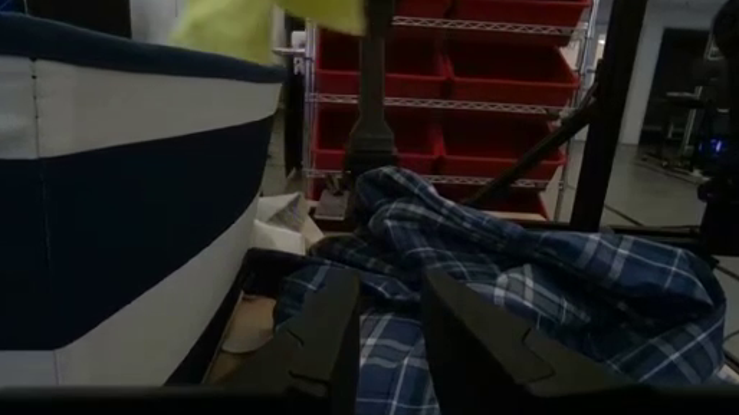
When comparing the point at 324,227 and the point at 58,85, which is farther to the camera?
the point at 324,227

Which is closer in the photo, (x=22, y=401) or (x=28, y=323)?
(x=22, y=401)

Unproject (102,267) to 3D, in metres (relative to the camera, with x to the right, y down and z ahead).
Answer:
(-0.090, 0.020, 0.153)

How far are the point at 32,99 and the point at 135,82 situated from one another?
34mm

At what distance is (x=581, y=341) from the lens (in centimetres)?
24.4

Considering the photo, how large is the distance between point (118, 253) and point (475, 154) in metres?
2.335

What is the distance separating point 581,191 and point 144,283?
28.10 inches

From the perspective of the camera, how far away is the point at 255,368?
0.062 meters

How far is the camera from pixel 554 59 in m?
2.383

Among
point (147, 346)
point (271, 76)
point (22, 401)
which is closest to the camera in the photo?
point (22, 401)

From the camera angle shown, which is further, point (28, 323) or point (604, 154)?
point (604, 154)

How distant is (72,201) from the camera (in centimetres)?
13.3

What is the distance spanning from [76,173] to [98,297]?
4.7cm

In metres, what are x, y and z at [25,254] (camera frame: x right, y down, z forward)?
(-0.099, 0.014, 0.129)

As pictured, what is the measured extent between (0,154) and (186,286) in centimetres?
12.5

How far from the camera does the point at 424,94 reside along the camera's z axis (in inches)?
87.98

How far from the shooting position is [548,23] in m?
2.263

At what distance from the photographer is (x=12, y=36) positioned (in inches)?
4.35

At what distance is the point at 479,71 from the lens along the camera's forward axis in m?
2.333

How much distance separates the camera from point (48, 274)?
134 mm

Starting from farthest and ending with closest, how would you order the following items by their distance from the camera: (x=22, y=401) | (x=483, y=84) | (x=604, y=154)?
(x=483, y=84), (x=604, y=154), (x=22, y=401)

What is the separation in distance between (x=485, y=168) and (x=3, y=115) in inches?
88.95

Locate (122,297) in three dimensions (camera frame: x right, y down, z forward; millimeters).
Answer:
(-91, 34, 169)
